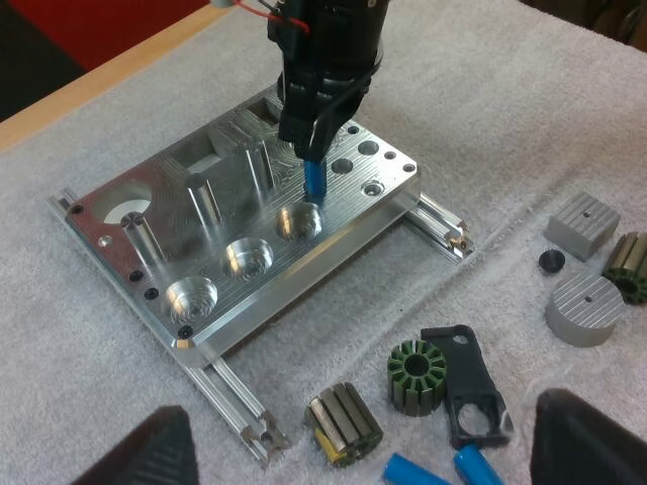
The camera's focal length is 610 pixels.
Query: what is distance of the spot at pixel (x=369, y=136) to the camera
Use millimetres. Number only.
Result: 537
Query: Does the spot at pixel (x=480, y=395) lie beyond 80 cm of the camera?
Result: no
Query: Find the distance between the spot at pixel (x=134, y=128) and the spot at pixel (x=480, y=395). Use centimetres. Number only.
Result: 45
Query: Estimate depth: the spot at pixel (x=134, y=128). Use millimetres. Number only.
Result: 658
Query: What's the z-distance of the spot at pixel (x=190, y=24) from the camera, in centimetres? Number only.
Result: 78
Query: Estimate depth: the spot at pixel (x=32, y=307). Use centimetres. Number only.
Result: 53
